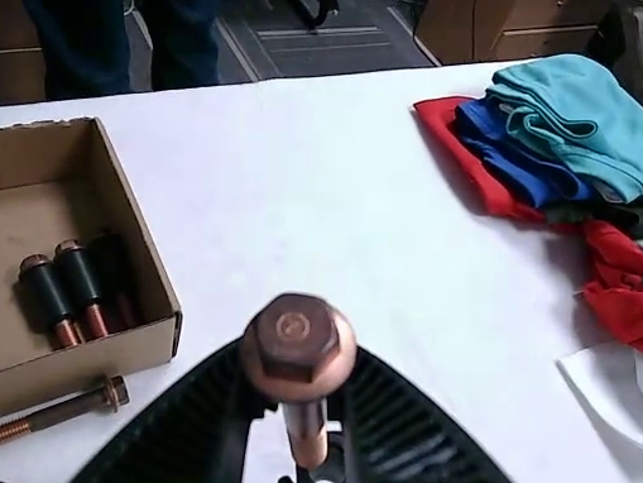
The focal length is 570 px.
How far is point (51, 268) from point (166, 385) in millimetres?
92

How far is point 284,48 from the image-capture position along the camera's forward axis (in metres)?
2.016

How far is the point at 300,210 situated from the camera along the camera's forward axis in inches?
16.92

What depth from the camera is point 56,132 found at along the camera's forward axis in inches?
13.97

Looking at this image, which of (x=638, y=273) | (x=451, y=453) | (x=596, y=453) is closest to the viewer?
(x=451, y=453)

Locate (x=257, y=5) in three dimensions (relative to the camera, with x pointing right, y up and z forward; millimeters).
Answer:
(-239, 873, 2140)

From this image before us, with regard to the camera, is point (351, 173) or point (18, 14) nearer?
point (351, 173)

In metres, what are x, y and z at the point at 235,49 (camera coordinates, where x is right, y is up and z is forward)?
(-0.288, 0.642, 1.934)

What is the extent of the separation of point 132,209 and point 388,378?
0.821 ft

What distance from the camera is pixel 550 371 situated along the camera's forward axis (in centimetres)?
39.6

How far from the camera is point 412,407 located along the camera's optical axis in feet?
0.344

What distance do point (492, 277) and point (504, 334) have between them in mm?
49

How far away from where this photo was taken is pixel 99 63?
86.7 centimetres

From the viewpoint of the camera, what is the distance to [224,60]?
74.14 inches

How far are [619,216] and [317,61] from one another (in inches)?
66.27

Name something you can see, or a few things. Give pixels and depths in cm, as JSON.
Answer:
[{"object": "cloths", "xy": [579, 114], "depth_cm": 50.1}, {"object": "table", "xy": [302, 201], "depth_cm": 43.6}, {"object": "bolt", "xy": [298, 350], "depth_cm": 10.6}, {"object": "cardboard box", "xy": [138, 253], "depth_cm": 33.1}]

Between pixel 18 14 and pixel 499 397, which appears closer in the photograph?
pixel 499 397

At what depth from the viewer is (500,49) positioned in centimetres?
201.9
